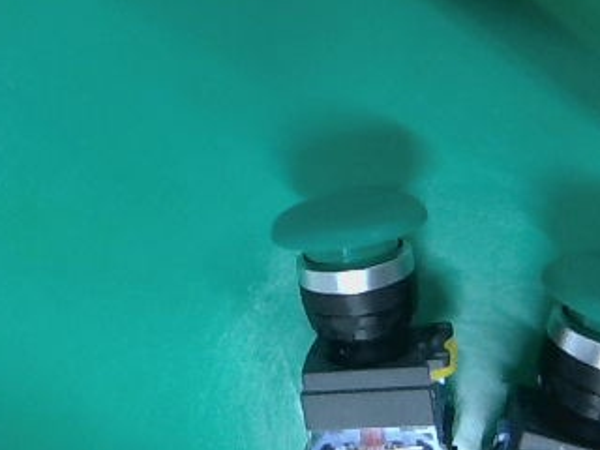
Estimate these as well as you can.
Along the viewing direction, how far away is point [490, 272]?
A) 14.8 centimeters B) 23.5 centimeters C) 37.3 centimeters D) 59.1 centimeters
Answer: B
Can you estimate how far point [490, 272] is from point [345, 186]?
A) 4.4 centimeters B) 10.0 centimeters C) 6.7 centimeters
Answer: A
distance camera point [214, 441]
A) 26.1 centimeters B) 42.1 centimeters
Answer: A
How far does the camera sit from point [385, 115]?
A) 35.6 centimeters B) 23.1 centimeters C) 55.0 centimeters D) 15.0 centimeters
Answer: B
